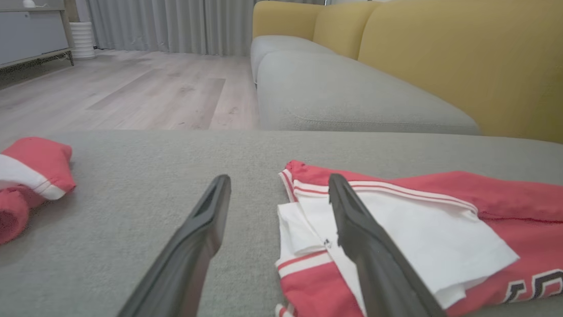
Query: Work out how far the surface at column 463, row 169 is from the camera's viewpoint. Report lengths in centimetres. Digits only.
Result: 31.7
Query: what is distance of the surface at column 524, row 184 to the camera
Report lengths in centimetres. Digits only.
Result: 24.8
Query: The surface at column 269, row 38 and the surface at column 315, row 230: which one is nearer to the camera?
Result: surface at column 315, row 230
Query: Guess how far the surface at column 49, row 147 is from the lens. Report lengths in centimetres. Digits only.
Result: 24.4
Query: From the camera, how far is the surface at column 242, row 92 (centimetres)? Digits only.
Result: 188.2
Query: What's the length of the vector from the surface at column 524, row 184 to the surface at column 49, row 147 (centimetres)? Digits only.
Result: 48.8
